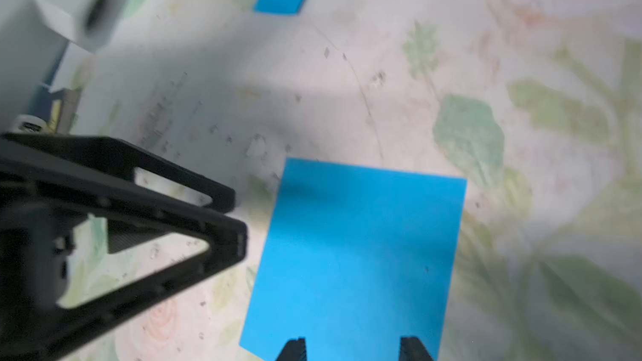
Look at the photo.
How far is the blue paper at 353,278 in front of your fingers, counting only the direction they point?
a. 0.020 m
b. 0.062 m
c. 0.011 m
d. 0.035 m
b

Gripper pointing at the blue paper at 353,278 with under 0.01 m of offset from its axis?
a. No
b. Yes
a

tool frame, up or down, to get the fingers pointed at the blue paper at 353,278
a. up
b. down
b

